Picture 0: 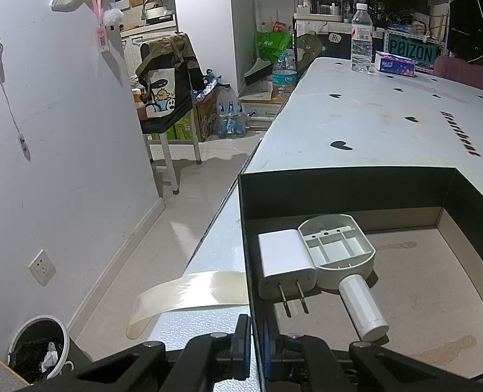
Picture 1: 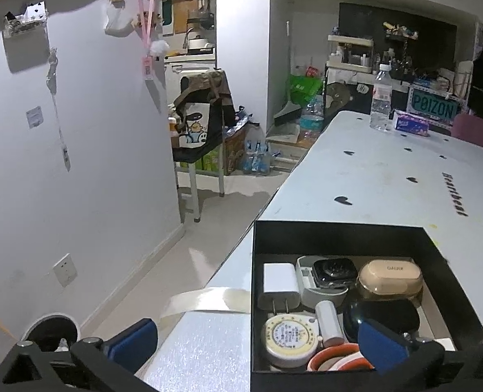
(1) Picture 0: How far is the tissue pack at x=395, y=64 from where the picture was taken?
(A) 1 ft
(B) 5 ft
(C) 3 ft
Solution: C
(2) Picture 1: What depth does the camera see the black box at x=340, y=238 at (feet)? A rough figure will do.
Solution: 1 ft
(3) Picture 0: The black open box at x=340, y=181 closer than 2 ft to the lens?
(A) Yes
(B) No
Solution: A
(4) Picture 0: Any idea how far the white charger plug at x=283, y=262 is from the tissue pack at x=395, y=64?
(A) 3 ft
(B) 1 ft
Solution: A
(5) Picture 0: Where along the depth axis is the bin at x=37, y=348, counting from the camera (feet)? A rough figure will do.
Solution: 2 ft
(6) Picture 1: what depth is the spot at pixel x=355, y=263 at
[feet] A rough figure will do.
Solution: 1 ft
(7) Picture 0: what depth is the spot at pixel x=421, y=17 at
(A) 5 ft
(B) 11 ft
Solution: A
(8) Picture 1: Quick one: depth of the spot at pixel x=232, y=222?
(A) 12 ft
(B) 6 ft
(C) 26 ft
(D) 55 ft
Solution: B
